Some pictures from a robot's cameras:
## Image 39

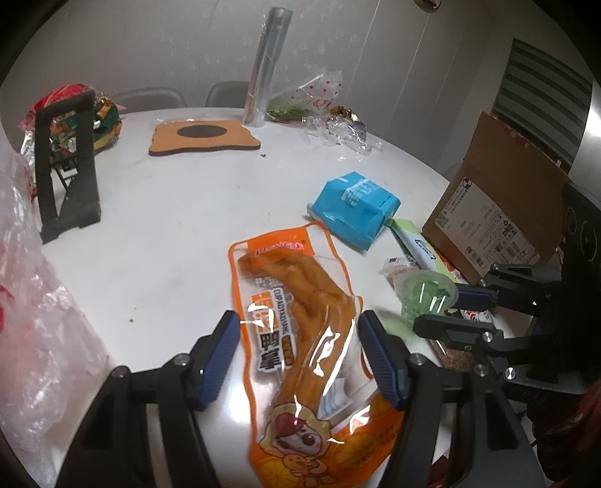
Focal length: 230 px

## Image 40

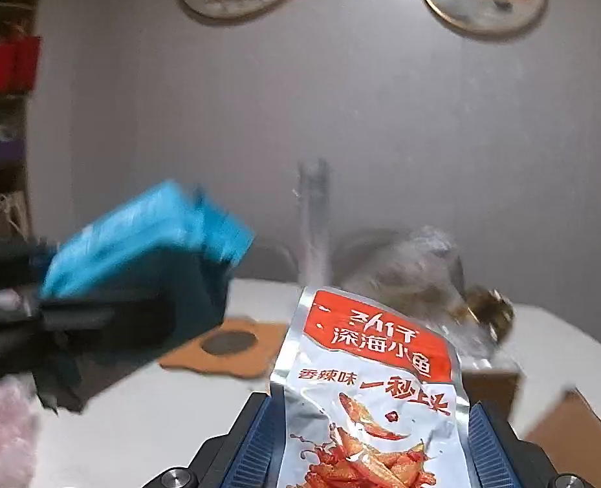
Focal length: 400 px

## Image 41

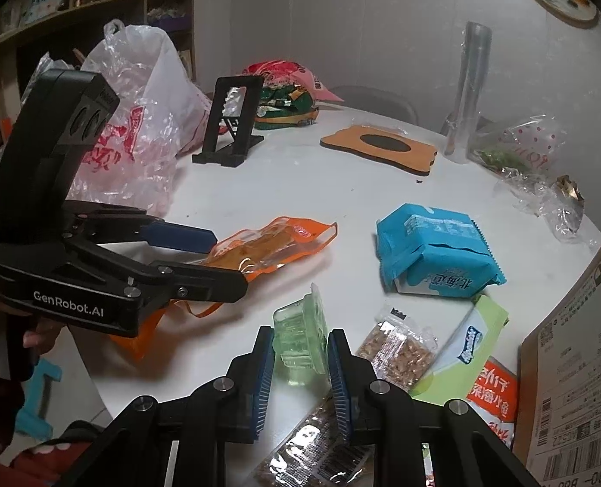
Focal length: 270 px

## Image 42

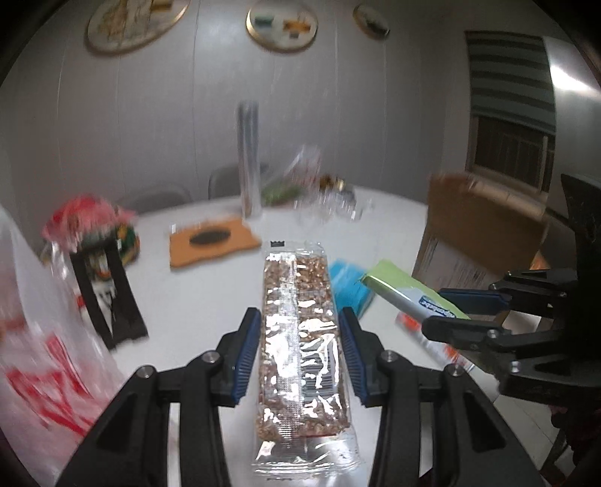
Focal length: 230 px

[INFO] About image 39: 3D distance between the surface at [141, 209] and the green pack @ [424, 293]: 25.2 cm
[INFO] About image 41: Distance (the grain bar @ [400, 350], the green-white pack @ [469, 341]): 4.6 cm
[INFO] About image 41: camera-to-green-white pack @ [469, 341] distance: 13.0 cm
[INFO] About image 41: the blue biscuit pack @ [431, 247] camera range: 16.3 cm
